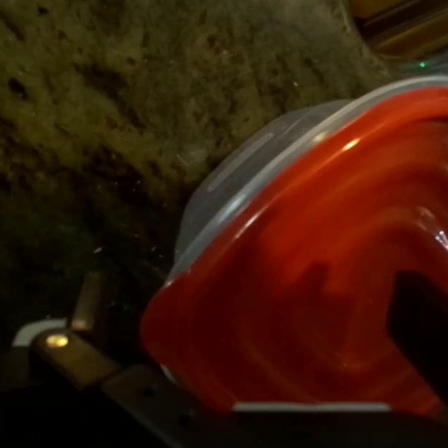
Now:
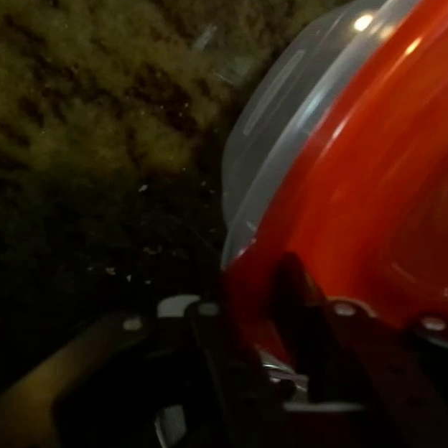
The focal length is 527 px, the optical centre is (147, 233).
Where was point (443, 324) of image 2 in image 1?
on the gripper
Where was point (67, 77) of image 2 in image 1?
[32, 155]
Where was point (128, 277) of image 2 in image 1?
hidden
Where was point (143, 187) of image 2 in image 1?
[98, 249]
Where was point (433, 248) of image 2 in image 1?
[333, 329]
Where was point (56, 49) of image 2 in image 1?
[24, 131]
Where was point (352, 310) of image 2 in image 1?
on the gripper
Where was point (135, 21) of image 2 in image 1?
[93, 112]
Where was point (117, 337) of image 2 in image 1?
on the gripper
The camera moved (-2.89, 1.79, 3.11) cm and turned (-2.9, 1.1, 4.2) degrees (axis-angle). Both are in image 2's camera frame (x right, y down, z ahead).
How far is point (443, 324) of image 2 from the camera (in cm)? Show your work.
Same point in image 1: it moves with the camera, so can't triangulate
Estimated depth ≈ 11.8 cm
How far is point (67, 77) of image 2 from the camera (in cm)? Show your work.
Same point in image 1: (32, 155)
Lens distortion: small
With the camera's turn undone = (32, 155) rotated by (2.9, -1.1, -4.2) degrees = (14, 136)
Disparity in y = 136 − 77 = 59 px
Pixels from centre = 136 − 233 = -97 px
Depth = (focal length × move down − pixels from centre × move ahead) / disparity = (527 × 1.79 − (-97) × 3.11) / 59 = (943.33 − (-301.67)) / 59 = 1245 / 59 = 21.1 cm
